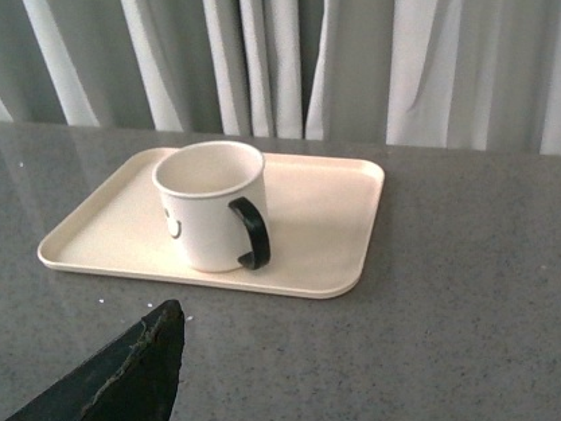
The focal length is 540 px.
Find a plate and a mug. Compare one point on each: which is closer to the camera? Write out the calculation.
Plate: pixel (323, 222), depth ≈ 53.8 cm
Mug: pixel (211, 205), depth ≈ 42.3 cm
Depths: 42.3 < 53.8
Closer to the camera: mug
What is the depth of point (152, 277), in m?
0.463
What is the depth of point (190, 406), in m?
0.357
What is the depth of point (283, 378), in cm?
37.5
